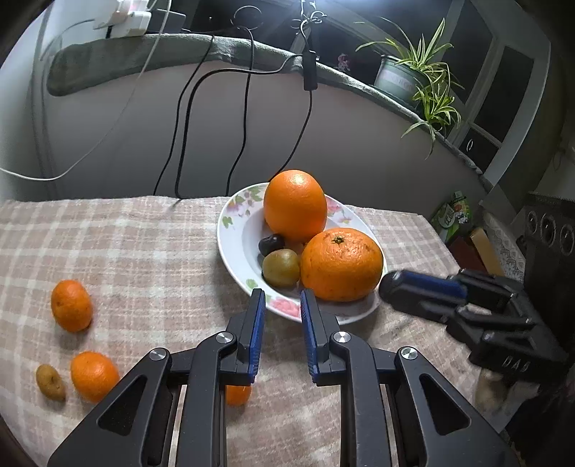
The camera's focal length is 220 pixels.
(1) Does the beige checked cloth at x=158, y=282 appear somewhere other than right of the photo's centre?
Solution: Yes.
(2) Placing a thin print of this photo face up on a lightbox and looking down, which side would the beige checked cloth at x=158, y=282 appear on: left or right?
Solution: Left.
